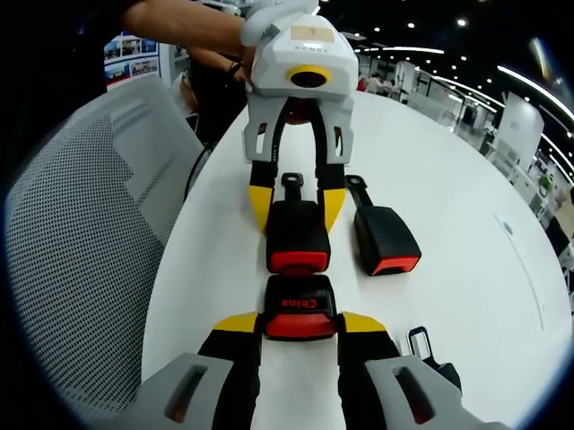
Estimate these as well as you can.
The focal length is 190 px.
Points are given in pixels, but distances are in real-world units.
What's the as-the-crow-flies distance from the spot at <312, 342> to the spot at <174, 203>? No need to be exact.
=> 28cm
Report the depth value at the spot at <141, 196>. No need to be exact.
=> 22cm
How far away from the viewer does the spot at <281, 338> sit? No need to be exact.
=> 12cm
